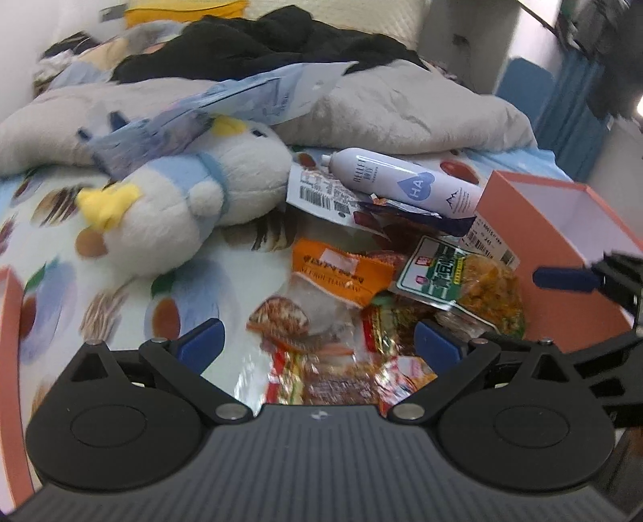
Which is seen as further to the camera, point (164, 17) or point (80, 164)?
point (164, 17)

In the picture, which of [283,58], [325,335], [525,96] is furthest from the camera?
[525,96]

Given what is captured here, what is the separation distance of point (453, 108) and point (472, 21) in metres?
1.817

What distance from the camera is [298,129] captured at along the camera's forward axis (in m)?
0.456

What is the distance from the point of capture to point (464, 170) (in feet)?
1.806

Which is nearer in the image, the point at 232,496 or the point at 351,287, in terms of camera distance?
the point at 232,496

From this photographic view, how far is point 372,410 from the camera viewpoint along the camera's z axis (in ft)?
0.197

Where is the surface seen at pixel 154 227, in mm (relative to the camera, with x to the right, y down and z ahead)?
(-129, -19, 207)

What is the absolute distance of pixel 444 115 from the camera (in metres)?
0.545

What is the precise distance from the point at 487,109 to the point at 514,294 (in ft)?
1.924

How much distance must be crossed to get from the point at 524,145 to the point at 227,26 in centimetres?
91.3

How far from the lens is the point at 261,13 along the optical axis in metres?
1.252

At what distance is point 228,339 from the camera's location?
23.3 cm

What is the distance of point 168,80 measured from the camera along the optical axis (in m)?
0.438

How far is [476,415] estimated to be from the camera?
0.053 m

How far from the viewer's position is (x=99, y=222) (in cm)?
17.6

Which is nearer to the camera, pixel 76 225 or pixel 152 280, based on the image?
pixel 152 280

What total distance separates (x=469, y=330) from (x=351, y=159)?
26.6cm

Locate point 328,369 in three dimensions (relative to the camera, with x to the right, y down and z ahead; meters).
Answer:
(0.007, 0.094, 0.228)

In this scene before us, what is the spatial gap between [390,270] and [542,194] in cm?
31.3

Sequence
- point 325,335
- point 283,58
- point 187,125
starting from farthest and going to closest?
point 283,58 > point 187,125 > point 325,335

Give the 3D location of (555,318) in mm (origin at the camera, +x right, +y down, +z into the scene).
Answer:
(241, 69, 233)

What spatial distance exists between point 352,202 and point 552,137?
8.381ft
